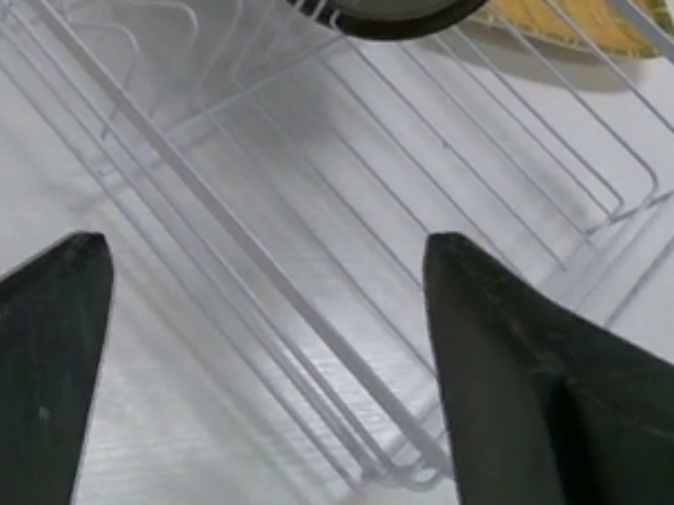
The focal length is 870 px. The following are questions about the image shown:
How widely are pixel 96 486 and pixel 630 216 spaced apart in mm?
387

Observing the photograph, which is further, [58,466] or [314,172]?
[314,172]

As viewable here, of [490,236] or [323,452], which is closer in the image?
[323,452]

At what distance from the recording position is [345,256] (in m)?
0.48

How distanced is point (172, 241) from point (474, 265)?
1.098ft

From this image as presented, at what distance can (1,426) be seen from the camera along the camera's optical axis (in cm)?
9.6

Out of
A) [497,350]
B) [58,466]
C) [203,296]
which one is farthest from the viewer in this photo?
[203,296]

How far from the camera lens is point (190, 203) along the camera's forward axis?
1.502ft

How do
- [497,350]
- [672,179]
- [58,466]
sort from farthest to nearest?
[672,179] > [58,466] > [497,350]

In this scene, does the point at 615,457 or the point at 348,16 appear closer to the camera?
the point at 615,457

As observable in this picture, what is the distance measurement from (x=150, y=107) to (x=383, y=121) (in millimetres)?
150

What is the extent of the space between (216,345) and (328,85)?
0.19 metres

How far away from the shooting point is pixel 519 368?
3.56 inches

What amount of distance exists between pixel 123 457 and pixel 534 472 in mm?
328

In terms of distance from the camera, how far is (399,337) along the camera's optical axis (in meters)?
0.47

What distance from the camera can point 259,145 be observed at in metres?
0.49

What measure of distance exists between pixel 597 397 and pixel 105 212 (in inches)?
15.10

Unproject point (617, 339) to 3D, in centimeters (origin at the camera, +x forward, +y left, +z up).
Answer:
(10.0, -3.1, -0.9)

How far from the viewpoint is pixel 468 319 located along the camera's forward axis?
0.12 m

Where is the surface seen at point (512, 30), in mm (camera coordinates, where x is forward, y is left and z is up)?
(603, -123, 156)

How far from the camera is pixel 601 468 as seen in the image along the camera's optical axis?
67 millimetres

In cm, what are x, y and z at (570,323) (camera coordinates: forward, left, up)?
(10.3, -2.7, -0.8)

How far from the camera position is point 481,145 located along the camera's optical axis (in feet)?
1.86
